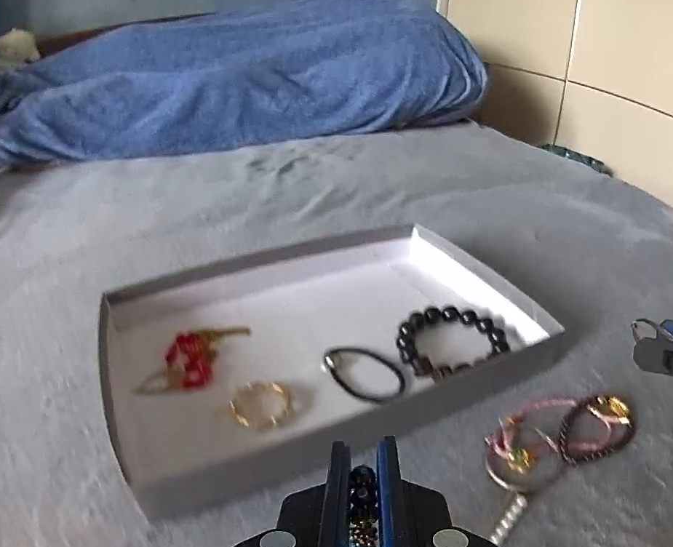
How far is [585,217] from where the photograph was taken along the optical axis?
0.600 metres

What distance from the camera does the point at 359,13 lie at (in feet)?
3.715

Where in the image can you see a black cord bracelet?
[367,371]

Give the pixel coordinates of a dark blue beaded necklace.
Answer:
(361, 505)

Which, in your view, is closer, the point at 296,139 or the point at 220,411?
the point at 220,411

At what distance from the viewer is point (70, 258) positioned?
0.454 metres

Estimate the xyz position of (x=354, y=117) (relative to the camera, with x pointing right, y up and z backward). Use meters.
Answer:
(0.039, 0.374, -1.026)

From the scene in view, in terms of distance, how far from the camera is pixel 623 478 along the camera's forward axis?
20.9cm

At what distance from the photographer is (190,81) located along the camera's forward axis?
0.927 meters

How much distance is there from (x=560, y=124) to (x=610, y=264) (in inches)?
50.55

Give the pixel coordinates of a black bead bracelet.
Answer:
(454, 338)

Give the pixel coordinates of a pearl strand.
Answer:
(512, 505)

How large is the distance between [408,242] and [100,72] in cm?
104.2

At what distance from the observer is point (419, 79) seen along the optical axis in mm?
1022

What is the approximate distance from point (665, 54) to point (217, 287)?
147.9 cm

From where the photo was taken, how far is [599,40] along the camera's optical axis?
4.010ft

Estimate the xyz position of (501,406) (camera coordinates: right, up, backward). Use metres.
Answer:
(0.107, -0.085, -0.268)

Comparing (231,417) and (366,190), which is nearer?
(231,417)

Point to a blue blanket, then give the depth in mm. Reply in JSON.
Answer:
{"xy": [236, 76], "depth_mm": 959}

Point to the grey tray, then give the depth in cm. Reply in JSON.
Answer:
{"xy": [257, 469], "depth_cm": 20.0}

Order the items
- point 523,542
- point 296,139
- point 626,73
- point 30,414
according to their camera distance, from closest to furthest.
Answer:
point 523,542 → point 30,414 → point 296,139 → point 626,73

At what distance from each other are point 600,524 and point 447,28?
4.119ft

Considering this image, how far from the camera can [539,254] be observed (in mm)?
475
